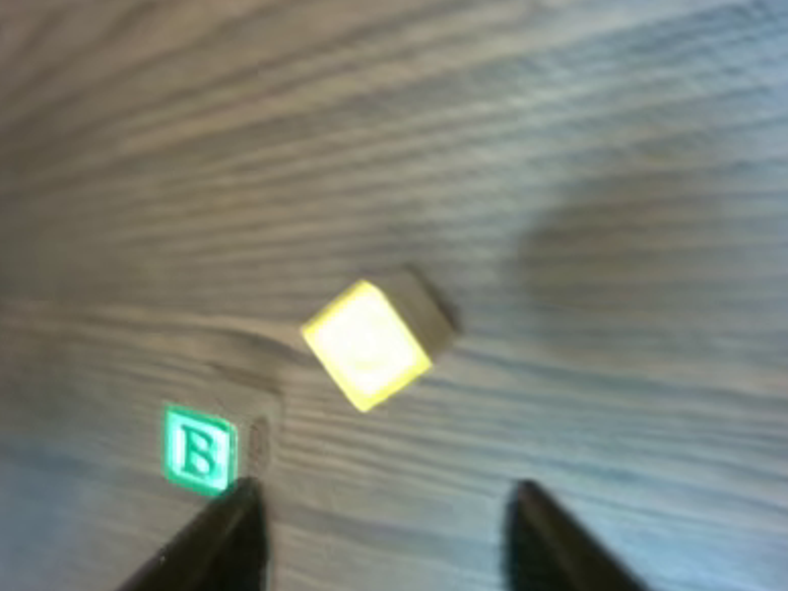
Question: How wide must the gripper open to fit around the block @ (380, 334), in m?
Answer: 0.040 meters

